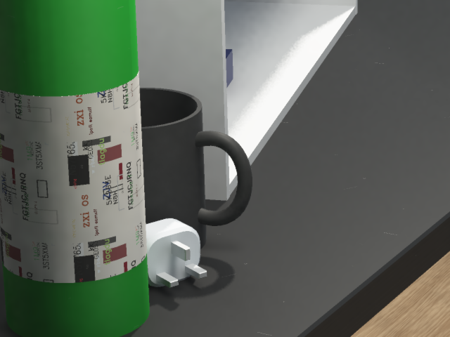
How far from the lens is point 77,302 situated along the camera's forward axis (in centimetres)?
110.9

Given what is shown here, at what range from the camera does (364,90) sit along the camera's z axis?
156.8cm

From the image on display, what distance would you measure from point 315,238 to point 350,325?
0.100m

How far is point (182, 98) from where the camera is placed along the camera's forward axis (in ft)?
4.144

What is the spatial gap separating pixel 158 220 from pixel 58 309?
0.431 ft

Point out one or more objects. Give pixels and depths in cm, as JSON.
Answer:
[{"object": "charger", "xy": [172, 253], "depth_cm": 118.8}]

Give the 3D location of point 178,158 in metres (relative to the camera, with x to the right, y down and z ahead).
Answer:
(-0.030, -0.007, 1.213)

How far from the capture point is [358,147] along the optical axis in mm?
1435

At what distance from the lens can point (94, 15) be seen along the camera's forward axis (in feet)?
3.463

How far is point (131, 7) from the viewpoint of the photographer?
1.081m

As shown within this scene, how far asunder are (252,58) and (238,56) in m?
0.014

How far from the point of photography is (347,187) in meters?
1.353

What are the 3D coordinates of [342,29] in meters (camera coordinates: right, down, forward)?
(0.107, -0.127, 1.727)

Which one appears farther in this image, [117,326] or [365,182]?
[365,182]

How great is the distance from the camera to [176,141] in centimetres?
120.9

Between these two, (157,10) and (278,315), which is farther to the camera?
(157,10)

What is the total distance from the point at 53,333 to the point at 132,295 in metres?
0.052

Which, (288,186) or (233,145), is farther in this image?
(288,186)
